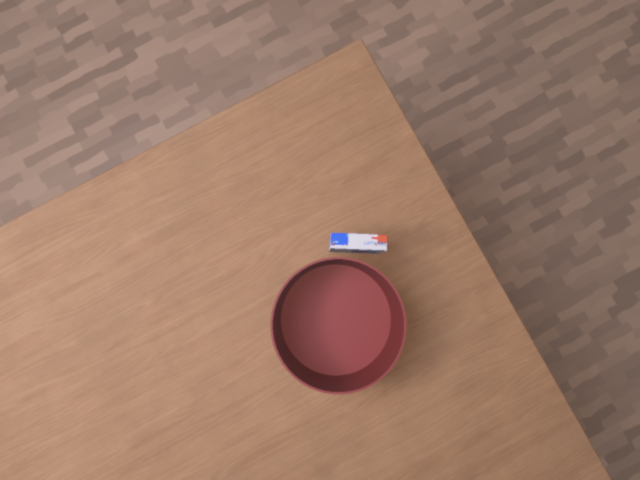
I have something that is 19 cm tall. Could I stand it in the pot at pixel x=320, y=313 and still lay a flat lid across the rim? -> no
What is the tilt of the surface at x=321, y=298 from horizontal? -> roughly 0 degrees
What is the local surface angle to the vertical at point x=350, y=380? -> roughly 4 degrees
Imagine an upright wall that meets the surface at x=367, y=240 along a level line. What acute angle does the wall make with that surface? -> roughly 89 degrees
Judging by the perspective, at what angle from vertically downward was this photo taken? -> roughly 5 degrees
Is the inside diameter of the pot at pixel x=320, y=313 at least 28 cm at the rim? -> no
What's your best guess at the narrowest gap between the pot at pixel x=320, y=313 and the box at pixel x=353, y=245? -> roughly 1 cm
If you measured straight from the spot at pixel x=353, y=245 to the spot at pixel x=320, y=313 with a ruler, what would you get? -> roughly 15 cm
